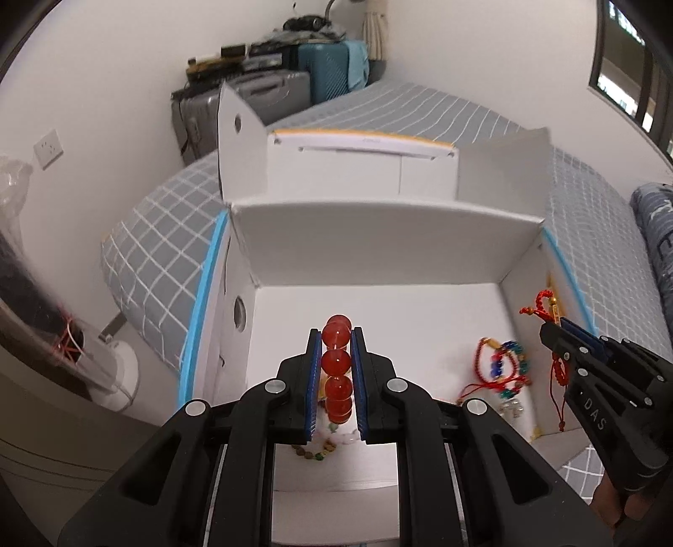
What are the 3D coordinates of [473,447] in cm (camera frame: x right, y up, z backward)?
(3.5, -4.3, -4.8)

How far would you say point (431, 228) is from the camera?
23.1cm

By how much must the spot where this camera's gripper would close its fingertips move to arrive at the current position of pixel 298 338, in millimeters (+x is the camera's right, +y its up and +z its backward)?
(-37, -29, -129)

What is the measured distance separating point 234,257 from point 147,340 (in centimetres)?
21.7

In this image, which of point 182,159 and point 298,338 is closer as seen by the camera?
point 298,338

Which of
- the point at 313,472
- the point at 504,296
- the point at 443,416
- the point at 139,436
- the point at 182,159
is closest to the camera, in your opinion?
the point at 443,416

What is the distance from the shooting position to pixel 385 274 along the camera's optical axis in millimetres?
284

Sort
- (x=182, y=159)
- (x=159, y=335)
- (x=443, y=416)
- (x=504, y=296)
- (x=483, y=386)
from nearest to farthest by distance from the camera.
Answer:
(x=443, y=416), (x=483, y=386), (x=159, y=335), (x=504, y=296), (x=182, y=159)

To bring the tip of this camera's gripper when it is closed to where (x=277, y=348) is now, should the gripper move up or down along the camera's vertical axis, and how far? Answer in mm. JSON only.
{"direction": "down", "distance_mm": 39}

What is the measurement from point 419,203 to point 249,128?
0.22m

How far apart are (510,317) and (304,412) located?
32.1 centimetres

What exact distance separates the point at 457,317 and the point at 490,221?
11.9 centimetres

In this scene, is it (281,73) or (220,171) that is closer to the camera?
(220,171)

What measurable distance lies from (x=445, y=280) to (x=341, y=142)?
0.902 feet

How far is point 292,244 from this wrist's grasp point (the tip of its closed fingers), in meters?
0.13

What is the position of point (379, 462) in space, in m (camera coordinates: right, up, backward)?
(0.041, -0.171, -0.190)

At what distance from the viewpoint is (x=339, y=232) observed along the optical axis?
0.23m

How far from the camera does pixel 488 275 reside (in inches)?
11.65

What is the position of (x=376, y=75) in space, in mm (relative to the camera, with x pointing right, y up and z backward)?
(217, 1036, -1028)

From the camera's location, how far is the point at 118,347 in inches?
27.94

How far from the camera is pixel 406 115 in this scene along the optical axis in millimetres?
750

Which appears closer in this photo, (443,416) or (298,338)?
(443,416)

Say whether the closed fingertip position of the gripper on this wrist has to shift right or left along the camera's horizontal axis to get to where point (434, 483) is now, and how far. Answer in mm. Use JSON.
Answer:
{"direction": "right", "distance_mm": 22}

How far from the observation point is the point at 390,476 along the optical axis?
18.2cm

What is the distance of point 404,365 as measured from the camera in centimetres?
24.7

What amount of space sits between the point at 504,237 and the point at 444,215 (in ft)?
0.29

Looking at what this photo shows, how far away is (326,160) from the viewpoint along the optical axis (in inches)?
15.65
